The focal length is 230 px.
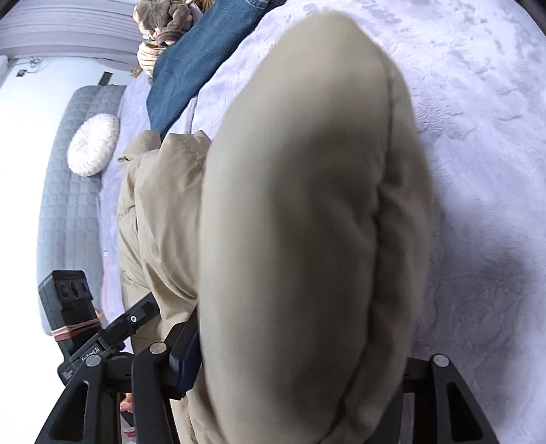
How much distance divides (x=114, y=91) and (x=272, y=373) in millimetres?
1873

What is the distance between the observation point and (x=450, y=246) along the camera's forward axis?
10.8 cm

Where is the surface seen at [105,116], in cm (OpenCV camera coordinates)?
(-92.7, -62.8, 96.2)

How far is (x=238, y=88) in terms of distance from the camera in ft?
0.958

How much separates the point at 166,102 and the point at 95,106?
122.6cm

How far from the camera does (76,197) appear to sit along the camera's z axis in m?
0.974

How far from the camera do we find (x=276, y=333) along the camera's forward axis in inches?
1.97

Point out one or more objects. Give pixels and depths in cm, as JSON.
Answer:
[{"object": "round cushion", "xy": [90, 145], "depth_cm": 91.6}, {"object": "jacket", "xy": [303, 250], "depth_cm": 5.2}]

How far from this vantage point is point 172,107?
439mm

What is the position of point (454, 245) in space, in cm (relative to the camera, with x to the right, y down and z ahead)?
(10.7, 1.1, 10.6)

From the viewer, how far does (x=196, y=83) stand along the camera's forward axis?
0.391 m

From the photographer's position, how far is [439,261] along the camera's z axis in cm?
11.1

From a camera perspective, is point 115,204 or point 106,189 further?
point 106,189

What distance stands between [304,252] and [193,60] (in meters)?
0.523

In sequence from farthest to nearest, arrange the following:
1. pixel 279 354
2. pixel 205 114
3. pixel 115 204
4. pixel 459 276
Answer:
pixel 115 204 > pixel 205 114 > pixel 459 276 > pixel 279 354

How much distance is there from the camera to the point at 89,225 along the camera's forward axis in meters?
1.001

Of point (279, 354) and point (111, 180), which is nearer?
point (279, 354)

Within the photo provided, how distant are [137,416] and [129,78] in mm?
2332
